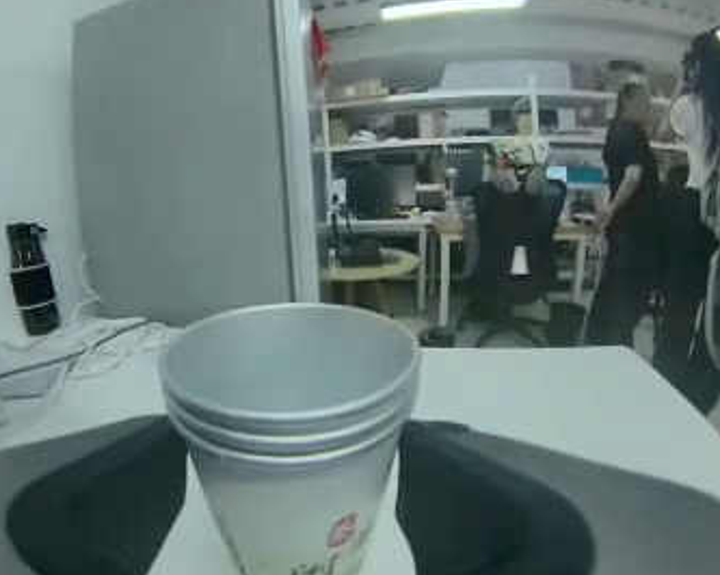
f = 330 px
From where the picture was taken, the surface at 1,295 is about 45.4 centimetres away.
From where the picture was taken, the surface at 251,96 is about 53.8 centimetres away.
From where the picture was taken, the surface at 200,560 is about 19.8 centimetres away.
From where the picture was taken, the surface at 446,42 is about 293.7 centimetres away.
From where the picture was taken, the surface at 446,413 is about 39.1 centimetres away.
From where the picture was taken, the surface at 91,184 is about 57.7 centimetres away.
